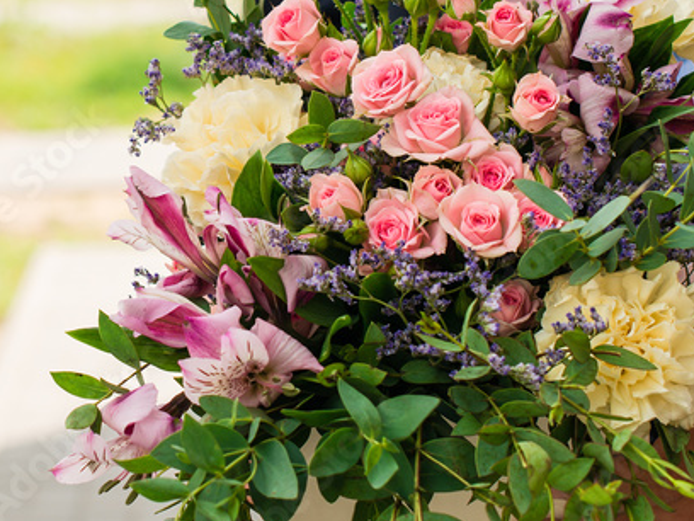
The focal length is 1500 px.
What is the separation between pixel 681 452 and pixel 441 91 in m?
0.35

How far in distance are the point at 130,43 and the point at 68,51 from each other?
48 centimetres

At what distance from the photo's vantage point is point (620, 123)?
132 cm

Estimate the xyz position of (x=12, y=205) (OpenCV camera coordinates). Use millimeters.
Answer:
(-1633, -268, 7199)

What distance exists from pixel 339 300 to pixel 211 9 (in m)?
0.32

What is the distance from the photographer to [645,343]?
3.90ft

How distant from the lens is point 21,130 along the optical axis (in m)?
8.43

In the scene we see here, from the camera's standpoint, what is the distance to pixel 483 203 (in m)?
1.19

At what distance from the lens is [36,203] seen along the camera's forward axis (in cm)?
724

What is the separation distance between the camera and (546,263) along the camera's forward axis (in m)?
1.19

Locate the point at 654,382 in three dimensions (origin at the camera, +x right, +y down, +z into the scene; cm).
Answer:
(23, 9, 118)

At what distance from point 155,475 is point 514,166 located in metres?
0.41

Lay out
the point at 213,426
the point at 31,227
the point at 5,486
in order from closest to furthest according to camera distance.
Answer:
the point at 213,426, the point at 5,486, the point at 31,227

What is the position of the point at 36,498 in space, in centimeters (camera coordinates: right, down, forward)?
(-94, 72, 448)

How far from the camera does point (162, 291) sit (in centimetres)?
124

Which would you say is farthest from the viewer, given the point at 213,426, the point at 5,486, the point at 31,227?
the point at 31,227

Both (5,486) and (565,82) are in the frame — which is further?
(5,486)

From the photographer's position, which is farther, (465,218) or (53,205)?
(53,205)

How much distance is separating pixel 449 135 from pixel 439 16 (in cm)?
17

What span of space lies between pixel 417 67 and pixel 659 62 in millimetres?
222

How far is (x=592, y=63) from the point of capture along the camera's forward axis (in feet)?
4.25

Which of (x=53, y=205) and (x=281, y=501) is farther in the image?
(x=53, y=205)

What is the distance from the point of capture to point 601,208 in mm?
1230
